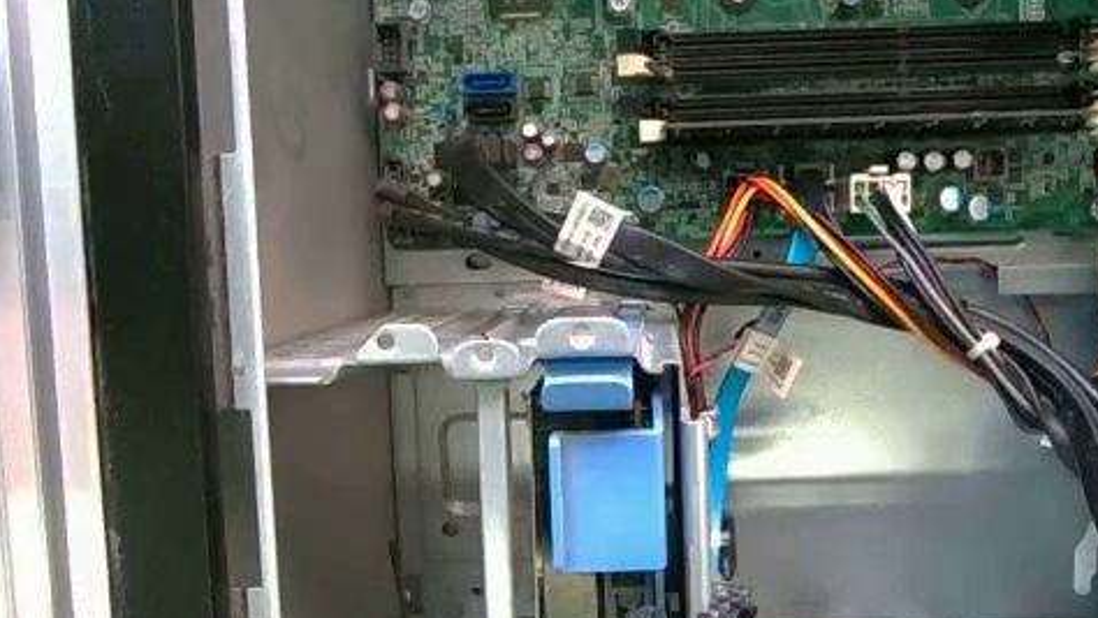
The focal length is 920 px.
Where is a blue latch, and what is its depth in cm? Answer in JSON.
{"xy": [610, 475], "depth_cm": 17.0}
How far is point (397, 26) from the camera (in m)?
0.299
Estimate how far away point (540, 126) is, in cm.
30.4
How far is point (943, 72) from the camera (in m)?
0.296
